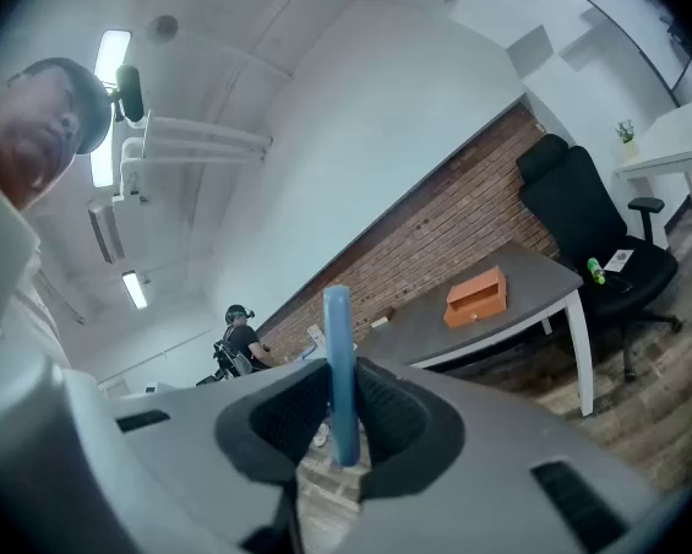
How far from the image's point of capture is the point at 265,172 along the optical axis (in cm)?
169.6

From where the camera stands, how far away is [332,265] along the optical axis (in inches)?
68.95

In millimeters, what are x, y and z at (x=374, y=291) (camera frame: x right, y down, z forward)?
(247, 124, 1600)

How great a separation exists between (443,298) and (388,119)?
121.4 cm

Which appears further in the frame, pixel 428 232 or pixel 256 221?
pixel 256 221

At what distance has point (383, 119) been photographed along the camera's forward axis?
39.34 inches

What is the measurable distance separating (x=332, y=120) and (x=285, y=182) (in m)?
0.704

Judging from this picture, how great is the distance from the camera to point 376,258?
4.906 ft

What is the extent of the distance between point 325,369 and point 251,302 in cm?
288.7

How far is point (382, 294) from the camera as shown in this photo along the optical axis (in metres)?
1.567

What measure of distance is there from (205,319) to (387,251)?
14.778 feet

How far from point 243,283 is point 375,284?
6.851 ft

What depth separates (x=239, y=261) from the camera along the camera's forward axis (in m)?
2.476

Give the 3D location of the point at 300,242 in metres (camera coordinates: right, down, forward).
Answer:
(-0.433, -0.333, 1.707)

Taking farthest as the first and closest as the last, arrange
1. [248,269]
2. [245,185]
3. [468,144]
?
[248,269], [245,185], [468,144]

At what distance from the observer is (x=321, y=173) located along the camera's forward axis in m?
1.371

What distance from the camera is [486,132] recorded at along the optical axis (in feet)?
2.638

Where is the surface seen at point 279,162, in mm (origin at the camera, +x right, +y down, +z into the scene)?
(-647, -1120, 1559)

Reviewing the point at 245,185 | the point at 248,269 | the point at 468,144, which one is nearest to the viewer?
the point at 468,144

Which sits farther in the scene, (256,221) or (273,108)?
(256,221)

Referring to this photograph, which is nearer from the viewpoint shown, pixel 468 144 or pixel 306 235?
pixel 468 144

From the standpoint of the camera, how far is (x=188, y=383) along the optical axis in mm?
2820

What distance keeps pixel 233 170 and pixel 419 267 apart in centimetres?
241.0
